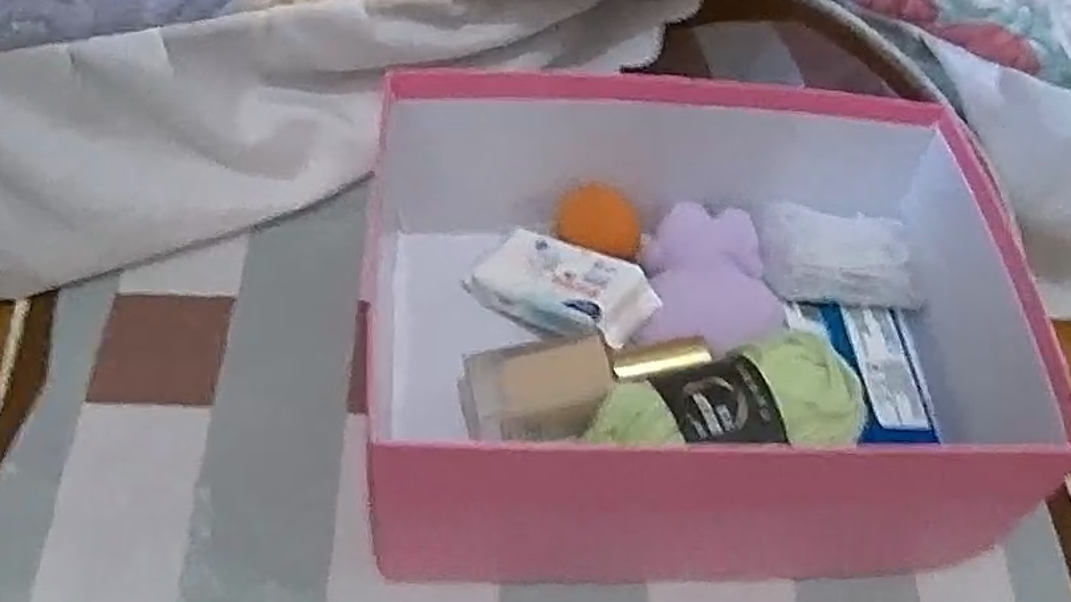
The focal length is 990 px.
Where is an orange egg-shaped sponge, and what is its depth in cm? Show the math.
Pixel: (601, 220)
Edge pixels: (558, 206), (641, 229)
Size in pixels = sqrt((641 - 558)^2 + (229 - 206)^2) = 86 px
True size ≈ 4.3 cm
Depth = focal length * true size / size in pixels = 990 * 4.3 / 86 = 49.5 cm
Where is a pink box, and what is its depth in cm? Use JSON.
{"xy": [476, 161], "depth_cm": 46.9}
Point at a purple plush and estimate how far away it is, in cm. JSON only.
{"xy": [704, 261], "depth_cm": 45.8}
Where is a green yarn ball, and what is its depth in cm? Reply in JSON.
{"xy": [807, 375], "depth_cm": 37.9}
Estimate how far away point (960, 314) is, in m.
0.428
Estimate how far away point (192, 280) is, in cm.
49.4
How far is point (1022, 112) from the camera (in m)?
0.419
